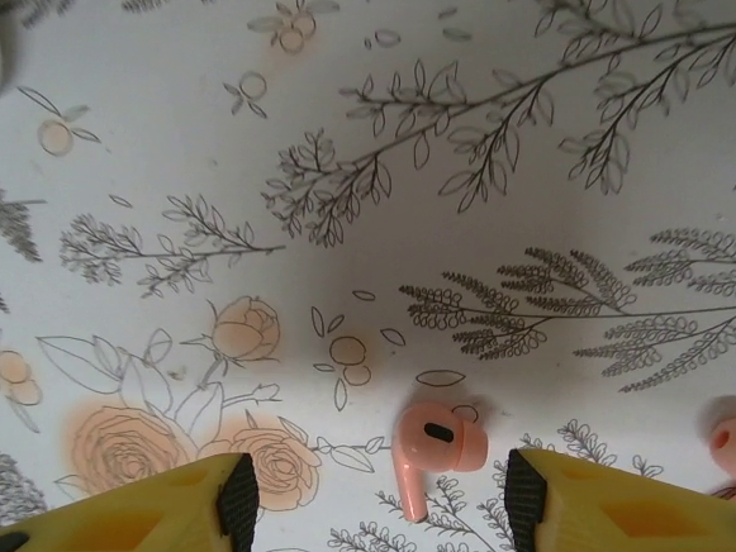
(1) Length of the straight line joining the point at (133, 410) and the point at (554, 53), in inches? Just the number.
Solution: 5.3
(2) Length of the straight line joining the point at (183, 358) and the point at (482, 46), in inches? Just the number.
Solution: 4.0
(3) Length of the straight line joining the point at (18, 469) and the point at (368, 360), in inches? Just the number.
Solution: 4.6
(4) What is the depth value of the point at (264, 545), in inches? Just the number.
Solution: 5.5
